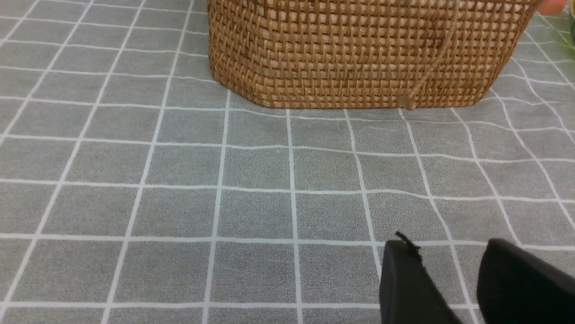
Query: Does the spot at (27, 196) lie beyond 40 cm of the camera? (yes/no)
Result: no
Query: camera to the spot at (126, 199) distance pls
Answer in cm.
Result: 25.1 cm
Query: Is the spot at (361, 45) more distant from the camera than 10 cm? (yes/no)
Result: yes
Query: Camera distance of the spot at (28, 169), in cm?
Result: 25.9 cm
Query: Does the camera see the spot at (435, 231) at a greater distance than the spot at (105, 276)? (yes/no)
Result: yes
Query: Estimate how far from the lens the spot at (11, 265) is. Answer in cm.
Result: 21.2 cm
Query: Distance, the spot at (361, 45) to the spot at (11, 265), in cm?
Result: 25.8 cm
